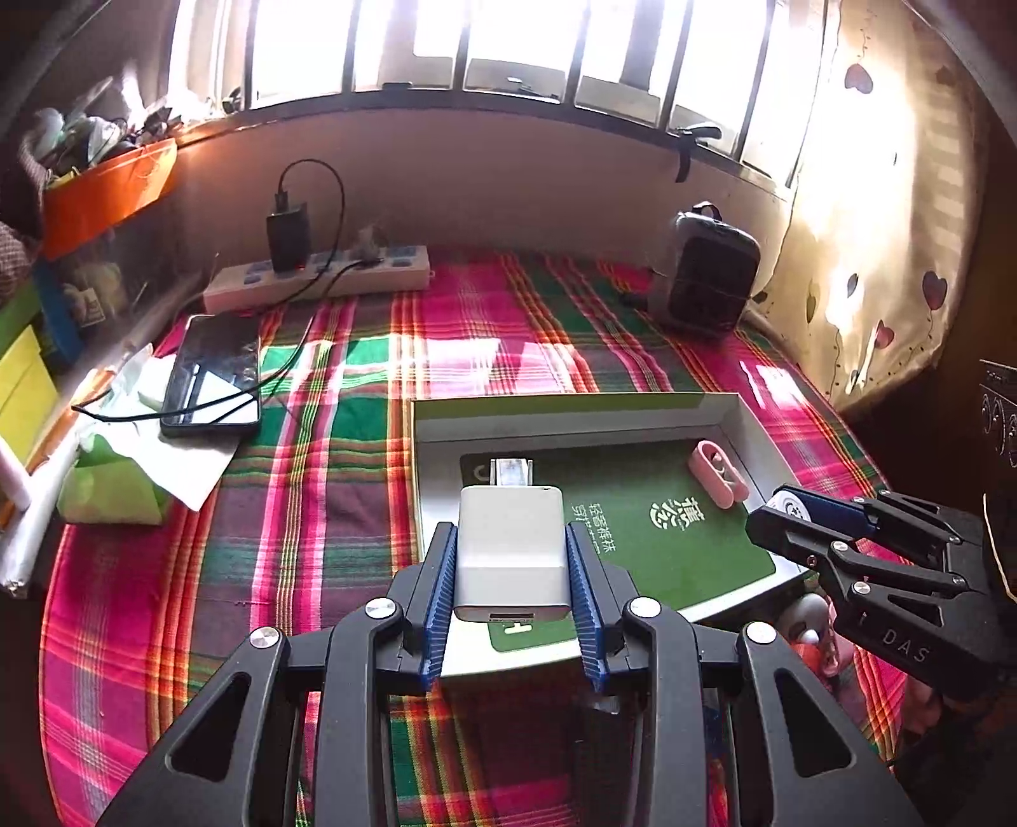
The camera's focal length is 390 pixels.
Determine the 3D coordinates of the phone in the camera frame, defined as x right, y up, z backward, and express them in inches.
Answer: (-9.0, 2.3, -9.6)
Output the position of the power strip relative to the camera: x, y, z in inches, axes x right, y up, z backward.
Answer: (-10.7, 6.0, -12.6)
